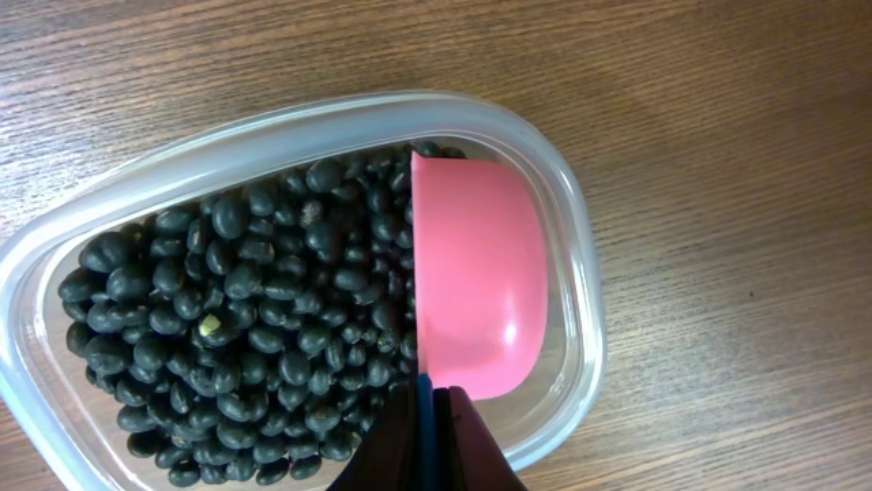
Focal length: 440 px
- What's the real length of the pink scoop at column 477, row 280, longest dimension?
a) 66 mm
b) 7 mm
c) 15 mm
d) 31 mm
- a
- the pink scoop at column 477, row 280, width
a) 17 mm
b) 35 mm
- b
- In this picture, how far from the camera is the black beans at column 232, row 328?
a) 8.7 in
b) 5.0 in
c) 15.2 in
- b
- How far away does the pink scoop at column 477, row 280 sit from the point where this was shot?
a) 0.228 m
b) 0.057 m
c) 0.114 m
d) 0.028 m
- c
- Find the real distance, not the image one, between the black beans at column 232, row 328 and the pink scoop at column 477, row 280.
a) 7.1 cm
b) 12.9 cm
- a
